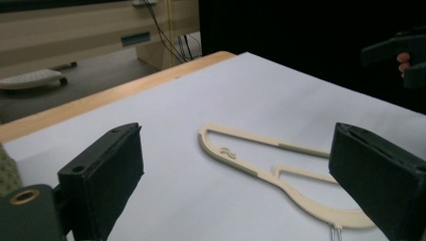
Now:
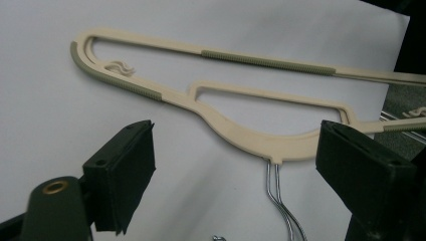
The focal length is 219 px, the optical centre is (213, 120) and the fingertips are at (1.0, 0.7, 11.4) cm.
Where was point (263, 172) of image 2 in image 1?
[329, 234]
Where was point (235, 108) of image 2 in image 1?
[305, 187]
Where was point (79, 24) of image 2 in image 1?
[200, 120]
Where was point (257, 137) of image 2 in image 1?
[323, 208]
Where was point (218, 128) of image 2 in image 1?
[296, 199]
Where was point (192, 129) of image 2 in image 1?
[278, 199]
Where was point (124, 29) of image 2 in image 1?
[225, 125]
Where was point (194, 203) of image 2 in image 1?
out of view
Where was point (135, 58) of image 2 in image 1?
[235, 146]
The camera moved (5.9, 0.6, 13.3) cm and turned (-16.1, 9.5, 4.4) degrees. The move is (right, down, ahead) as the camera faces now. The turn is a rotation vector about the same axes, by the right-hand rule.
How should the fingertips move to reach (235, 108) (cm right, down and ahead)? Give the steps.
In image 1: (305, 187)
Lens distortion: small
Corrected for the turn = (305, 187) rotated by (16.1, -9.5, -4.4) degrees = (264, 116)
Disparity in x = 264 − 235 = 29 px
Pixels from centre = 264 − 213 = 51 px
Depth = (focal length × move right − pixels from centre × move ahead) / disparity = (219 × 5.9 − 51 × 13.3) / 29 = (1292.1 − 678.3) / 29 = 613.8 / 29 = 21.2 cm
Right of the camera = (x − centre x) × depth / focal length = (235 − 213) × 21.2 / 219 = 2.1 cm
Down from the camera = (y − centre y) × depth / focal length = (108 − 120) × 21.2 / 219 = -1.2 cm
From the fingertips = (right, down, depth) − fingertips = (2.1, -1.2, 21.2) − (1.0, 0.7, 11.4) = (1.1, -1.9, 9.8) cm
Would closing now pinch that exact spot? no
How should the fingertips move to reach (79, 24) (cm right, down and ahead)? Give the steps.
In image 1: (200, 120)
Lens distortion: small
Corrected for the turn = (200, 120) rotated by (16.1, -9.5, -4.4) degrees = (159, 58)
Disparity in x = 159 − 79 = 80 px
Pixels from centre = 159 − 213 = -54 px
Depth = (focal length × move right − pixels from centre × move ahead) / disparity = (219 × 5.9 − (-54) × 13.3) / 80 = (1292.1 − (-718.2)) / 80 = 2010.3 / 80 = 25.1 cm
Right of the camera ≈ -15.5 cm
Down from the camera ≈ -11.2 cm
From the fingertips = (right, down, depth) − fingertips = (-15.5, -11.2, 25.1) − (1.0, 0.7, 11.4) = (-16.5, -11.9, 13.7) cm
Would closing now pinch that exact spot? no
